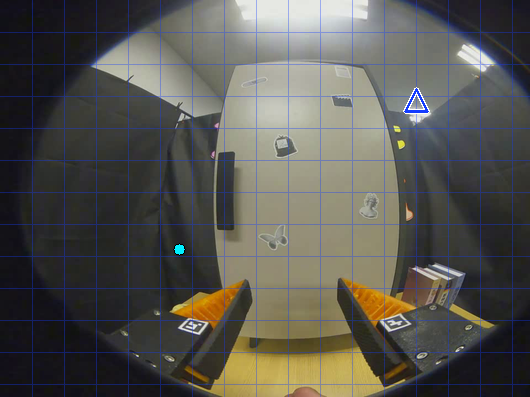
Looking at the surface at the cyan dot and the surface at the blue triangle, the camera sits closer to the surface at the cyan dot.
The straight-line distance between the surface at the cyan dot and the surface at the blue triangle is 151.7 inches.
